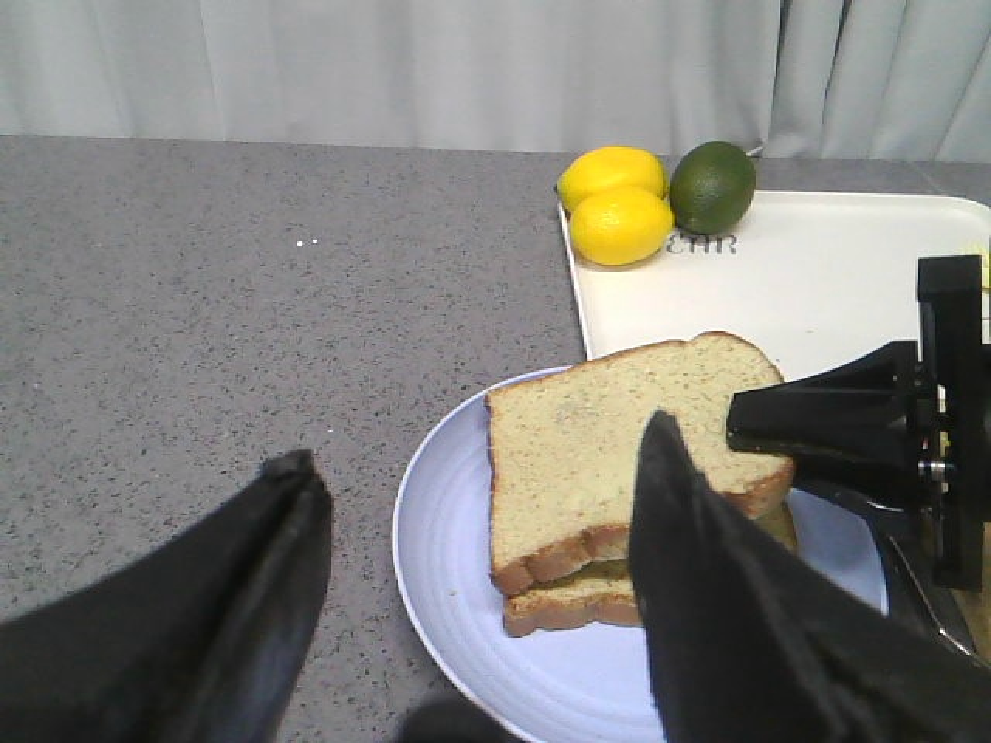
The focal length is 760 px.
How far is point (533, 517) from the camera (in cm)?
33.1
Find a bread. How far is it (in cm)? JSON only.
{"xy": [565, 429], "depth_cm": 36.4}
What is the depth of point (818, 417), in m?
0.304
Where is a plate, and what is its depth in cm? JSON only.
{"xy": [573, 684], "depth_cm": 32.4}
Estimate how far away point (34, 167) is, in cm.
67.2
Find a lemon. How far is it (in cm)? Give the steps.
Pixel: (621, 225)
Edges: (570, 238), (671, 213)
Apparent size = sqrt((671 - 570)**2 + (238 - 213)**2) = 104 px
Actual size ~ 7.7 cm
Depth = focal length * actual size / apparent size = 760 * 7.7 / 104 = 56.3 cm
